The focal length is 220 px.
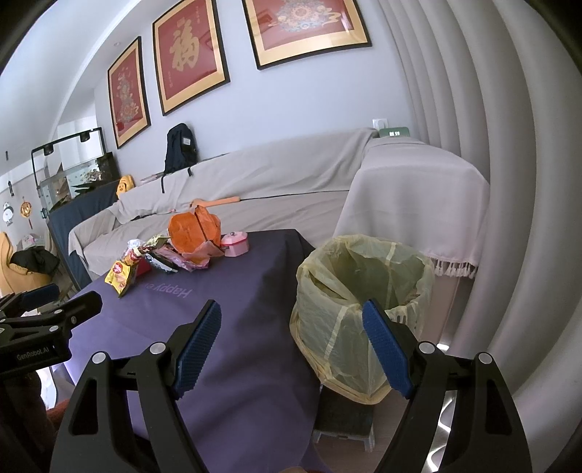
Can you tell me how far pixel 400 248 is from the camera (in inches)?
14.15

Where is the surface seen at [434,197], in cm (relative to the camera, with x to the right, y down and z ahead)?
(28.3, -9.5, 37.6)

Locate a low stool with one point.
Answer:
(346,418)

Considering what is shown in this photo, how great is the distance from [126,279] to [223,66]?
4.782 feet

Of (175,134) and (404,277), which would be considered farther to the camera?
(175,134)

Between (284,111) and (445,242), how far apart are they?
117.6 cm

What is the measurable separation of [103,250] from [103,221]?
72.9 cm

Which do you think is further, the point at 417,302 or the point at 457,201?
the point at 457,201

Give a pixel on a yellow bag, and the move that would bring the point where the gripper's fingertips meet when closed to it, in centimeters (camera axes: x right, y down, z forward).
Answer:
(364, 291), offset (14.2, 5.6, 29.7)

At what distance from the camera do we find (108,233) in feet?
4.780

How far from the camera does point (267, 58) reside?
1.014 m

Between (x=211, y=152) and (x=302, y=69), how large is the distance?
0.856 m

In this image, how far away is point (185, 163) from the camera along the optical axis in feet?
4.476

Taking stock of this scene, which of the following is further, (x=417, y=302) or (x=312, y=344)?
(x=312, y=344)

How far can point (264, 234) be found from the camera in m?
0.573

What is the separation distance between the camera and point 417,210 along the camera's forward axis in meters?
0.403

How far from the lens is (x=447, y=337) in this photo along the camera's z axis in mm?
508

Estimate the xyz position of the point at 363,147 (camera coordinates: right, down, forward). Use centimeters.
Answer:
(31.8, -43.5, 90.7)

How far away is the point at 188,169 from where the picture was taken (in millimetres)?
1301
